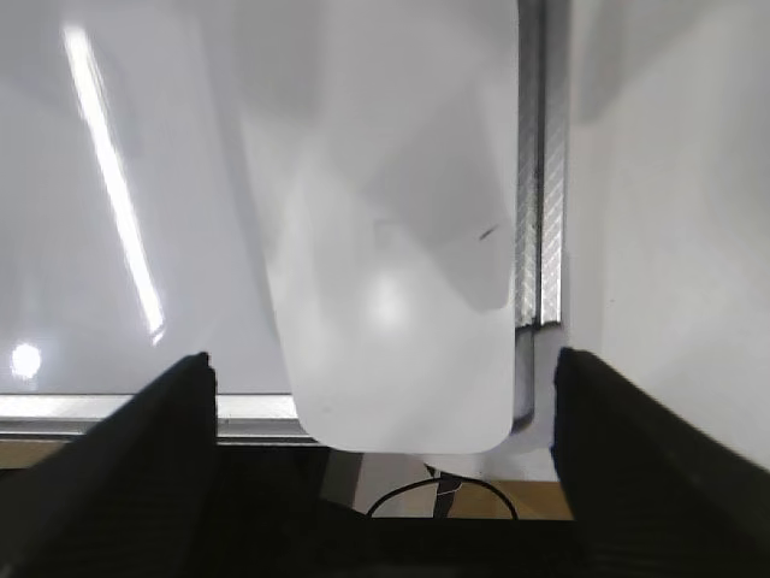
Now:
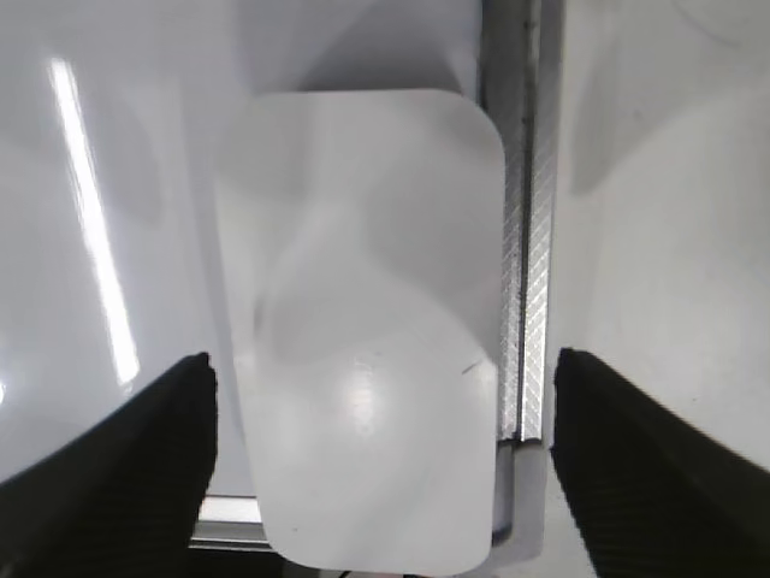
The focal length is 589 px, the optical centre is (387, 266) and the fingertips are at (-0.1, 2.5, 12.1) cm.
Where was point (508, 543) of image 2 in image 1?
[529, 429]
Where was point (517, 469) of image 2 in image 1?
[538, 352]
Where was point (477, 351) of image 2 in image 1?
[495, 214]
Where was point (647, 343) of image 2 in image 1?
[666, 224]
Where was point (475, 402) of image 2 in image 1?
[494, 269]
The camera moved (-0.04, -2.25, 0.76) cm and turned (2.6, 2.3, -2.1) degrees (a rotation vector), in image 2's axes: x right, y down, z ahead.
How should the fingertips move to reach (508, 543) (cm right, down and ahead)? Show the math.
In image 1: (529, 429)
Lens distortion: small
Without the rotation = (529, 429) rotated by (-2.6, -2.3, 2.1) degrees = (499, 461)
Shift in y = 461 - 543 = -82 px
Pixels from centre = 461 - 266 = 195 px
Depth = (focal length * move down - pixels from centre * move ahead) / shift = (589 * (-2.25) - 195 * 0.76) / (-82) = (-1325.25 - 148.2) / (-82) = -1473.45 / (-82) = 18.0 cm
Right of the camera = (x - centre x) * depth / focal length = (508 - 387) * 18.0 / 589 = 3.7 cm
Down from the camera = (y - centre y) * depth / focal length = (543 - 266) * 18.0 / 589 = 8.5 cm
From the fingertips = (right, down, depth) - fingertips = (3.7, 8.5, 18.0) - (-0.1, 2.5, 12.1) = (3.8, 6.0, 5.9) cm
Between the fingers? no
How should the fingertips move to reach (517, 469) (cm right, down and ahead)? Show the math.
In image 1: (538, 352)
Lens distortion: small
Without the rotation = (538, 352) rotated by (-2.6, -2.3, 2.1) degrees = (510, 384)
Shift in y = 384 - 469 = -85 px
Pixels from centre = 384 - 266 = 118 px
Depth = (focal length * move down - pixels from centre * move ahead) / shift = (589 * (-2.25) - 118 * 0.76) / (-85) = (-1325.25 - 89.68) / (-85) = -1414.93 / (-85) = 16.6 cm
Right of the camera = (x - centre x) * depth / focal length = (517 - 387) * 16.6 / 589 = 3.7 cm
Down from the camera = (y - centre y) * depth / focal length = (469 - 266) * 16.6 / 589 = 5.7 cm
From the fingertips = (right, down, depth) - fingertips = (3.7, 5.7, 16.6) - (-0.1, 2.5, 12.1) = (3.8, 3.2, 4.5) cm
Between the fingers? no
